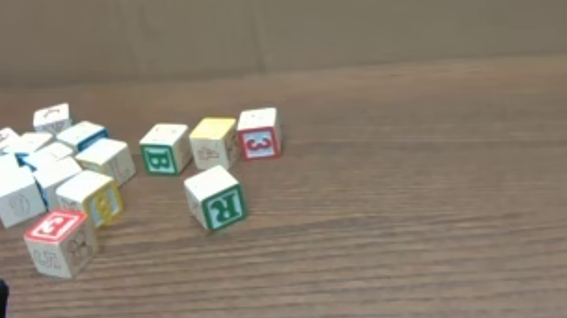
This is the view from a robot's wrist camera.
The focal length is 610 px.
(1) Teleop here, how wide is the soccer-ball cube at x=216, y=205 so I can set the jaws, in cm?
Solution: 3.5 cm
(2) What's the camera depth reading for the soccer-ball cube at x=216, y=205, in cm?
Solution: 40.8 cm
